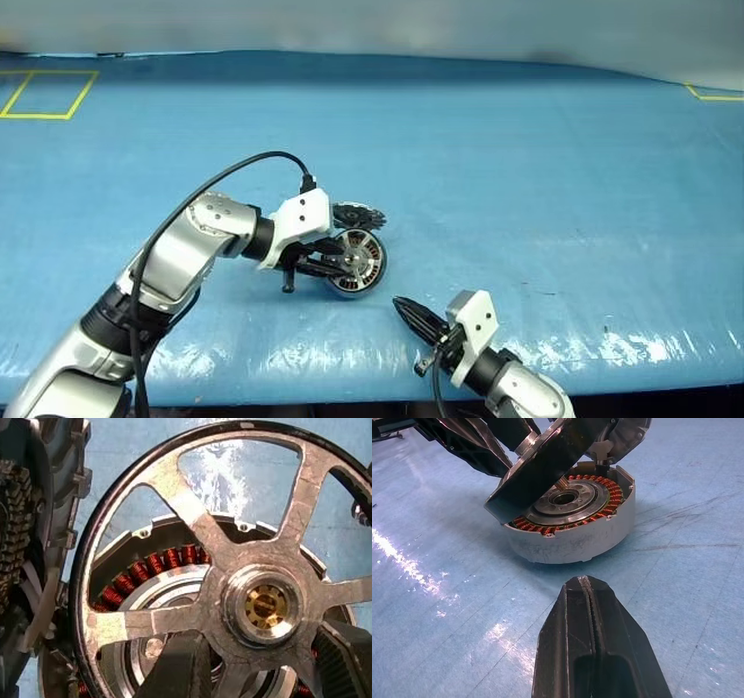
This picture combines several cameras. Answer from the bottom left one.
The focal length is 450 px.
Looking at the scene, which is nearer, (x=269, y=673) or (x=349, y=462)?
(x=349, y=462)

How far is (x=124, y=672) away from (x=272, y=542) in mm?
62

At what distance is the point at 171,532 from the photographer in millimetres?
161

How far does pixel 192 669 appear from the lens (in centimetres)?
7.7

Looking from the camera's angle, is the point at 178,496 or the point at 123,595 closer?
the point at 178,496

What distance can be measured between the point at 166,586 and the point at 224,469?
0.263ft

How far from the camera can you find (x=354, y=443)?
0.690 ft

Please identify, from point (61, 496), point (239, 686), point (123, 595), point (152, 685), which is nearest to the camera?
point (152, 685)

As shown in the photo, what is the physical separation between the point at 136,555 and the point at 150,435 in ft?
0.276

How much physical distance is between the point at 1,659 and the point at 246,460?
141 millimetres

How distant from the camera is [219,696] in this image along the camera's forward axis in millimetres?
95

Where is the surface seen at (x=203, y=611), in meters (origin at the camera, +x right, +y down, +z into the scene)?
(0.004, 0.012, 0.094)

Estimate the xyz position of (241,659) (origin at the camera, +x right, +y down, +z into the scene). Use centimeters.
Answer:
(1.2, 2.2, 9.3)

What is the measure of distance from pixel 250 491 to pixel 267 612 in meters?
0.116

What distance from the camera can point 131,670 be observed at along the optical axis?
0.429 ft

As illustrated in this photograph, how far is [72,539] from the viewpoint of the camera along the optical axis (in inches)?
5.32

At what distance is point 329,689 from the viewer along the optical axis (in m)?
0.083

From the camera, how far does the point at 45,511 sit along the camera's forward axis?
119 mm

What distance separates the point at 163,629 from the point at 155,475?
34 millimetres

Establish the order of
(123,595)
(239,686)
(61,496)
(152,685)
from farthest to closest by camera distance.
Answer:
(123,595), (61,496), (239,686), (152,685)

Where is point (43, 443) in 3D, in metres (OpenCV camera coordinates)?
(-0.033, -0.027, 0.108)

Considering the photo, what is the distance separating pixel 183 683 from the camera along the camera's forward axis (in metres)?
0.072

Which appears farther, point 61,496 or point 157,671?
point 61,496
